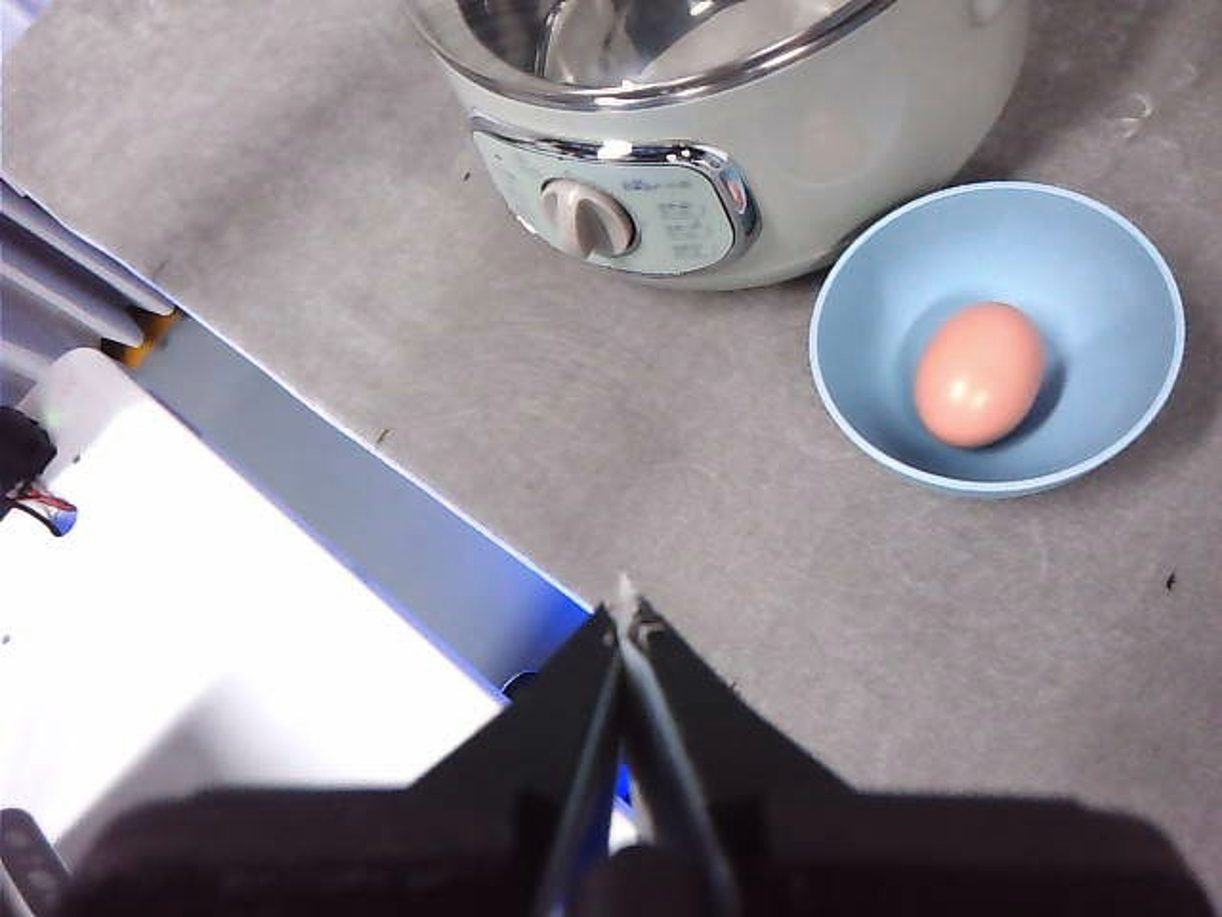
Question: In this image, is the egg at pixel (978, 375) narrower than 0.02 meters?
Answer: No

